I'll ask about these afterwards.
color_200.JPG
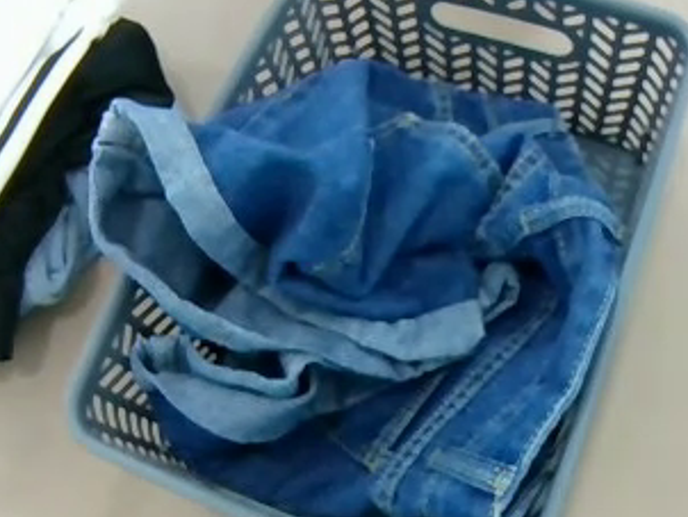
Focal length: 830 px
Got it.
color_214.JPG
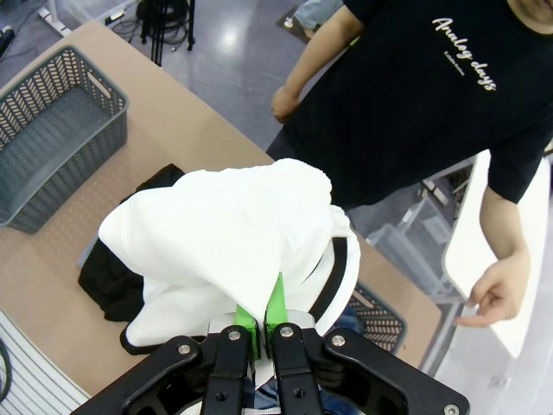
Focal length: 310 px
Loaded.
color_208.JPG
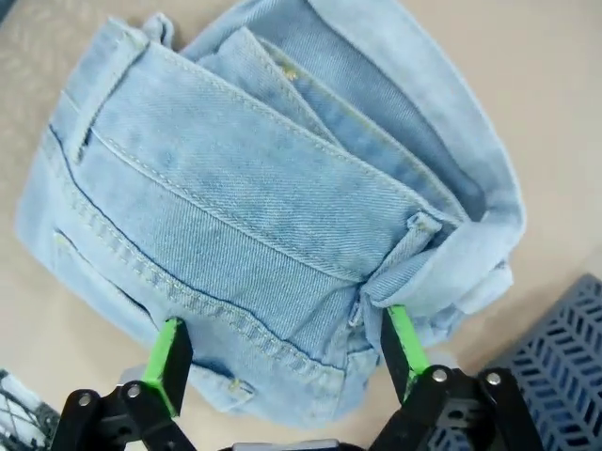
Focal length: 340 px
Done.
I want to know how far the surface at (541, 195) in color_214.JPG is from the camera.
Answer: 111.4 centimeters or so.
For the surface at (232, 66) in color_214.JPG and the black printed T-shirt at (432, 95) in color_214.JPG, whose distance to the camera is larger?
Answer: The surface at (232, 66) in color_214.JPG is deeper.
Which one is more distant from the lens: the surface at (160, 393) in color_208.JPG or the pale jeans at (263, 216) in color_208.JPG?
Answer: the pale jeans at (263, 216) in color_208.JPG
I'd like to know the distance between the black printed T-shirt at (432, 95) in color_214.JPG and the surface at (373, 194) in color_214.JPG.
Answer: Roughly 30.1 centimeters in a straight line.
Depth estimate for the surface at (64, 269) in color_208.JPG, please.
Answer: The surface at (64, 269) in color_208.JPG sits about 14.9 centimeters away.
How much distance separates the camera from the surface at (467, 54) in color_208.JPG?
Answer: It's about 14.9 centimeters away.
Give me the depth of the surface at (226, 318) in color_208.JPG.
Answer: Depth: 12.9 centimeters.
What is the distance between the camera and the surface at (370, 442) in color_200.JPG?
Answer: Estimated at 41.7 centimeters.
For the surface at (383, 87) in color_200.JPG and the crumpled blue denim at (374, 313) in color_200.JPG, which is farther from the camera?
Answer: The surface at (383, 87) in color_200.JPG is the more distant one.
